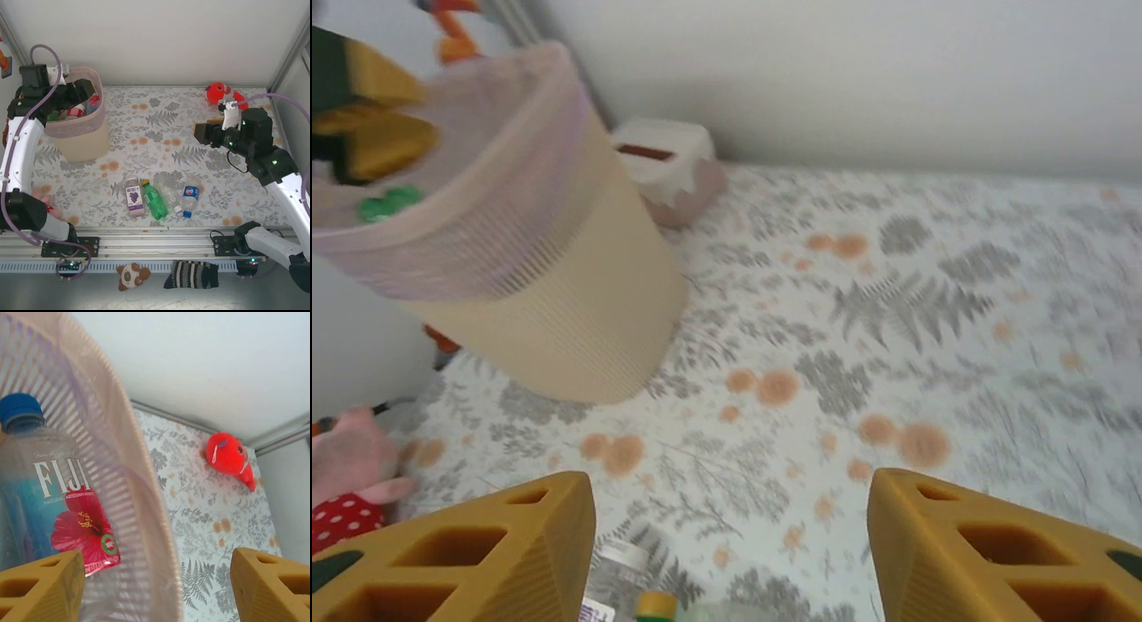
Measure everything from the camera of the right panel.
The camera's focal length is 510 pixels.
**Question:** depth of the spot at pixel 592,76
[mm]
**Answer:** I'd say 877 mm.

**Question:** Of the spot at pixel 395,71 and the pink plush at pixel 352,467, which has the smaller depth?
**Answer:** The spot at pixel 395,71 is nearer the lens.

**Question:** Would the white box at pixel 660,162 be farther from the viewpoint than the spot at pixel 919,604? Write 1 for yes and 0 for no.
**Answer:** 1

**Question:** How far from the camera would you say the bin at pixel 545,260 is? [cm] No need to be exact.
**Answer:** Roughly 42 cm from the viewpoint.

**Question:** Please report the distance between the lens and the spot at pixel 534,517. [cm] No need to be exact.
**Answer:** Estimated at 7 cm.

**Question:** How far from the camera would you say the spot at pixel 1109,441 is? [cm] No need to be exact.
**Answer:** It's 38 cm away.

